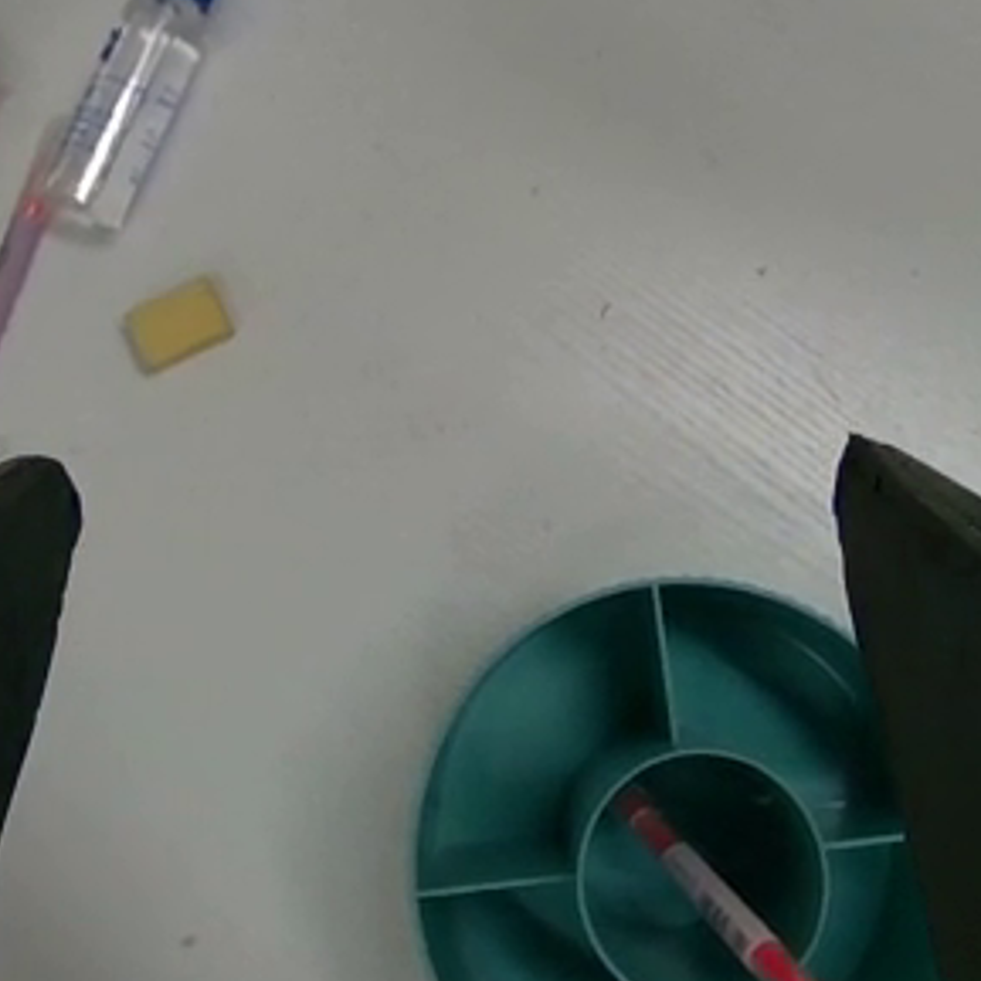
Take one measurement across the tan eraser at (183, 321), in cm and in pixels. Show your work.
Actual size ~ 3.6 cm
Edge pixels: (130, 347), (222, 303)
Apparent size = sqrt((222 - 130)**2 + (347 - 303)**2) = 102 px
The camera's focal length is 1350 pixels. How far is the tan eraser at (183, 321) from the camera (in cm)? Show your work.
Depth = focal length * actual size / apparent size = 1350 * 3.6 / 102 = 47.6 cm
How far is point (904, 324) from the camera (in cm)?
48.2
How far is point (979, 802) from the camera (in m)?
0.107
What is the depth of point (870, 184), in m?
0.495
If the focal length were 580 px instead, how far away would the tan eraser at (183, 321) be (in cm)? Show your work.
Depth = focal length * actual size / apparent size = 580 * 3.6 / 102 = 20.5 cm
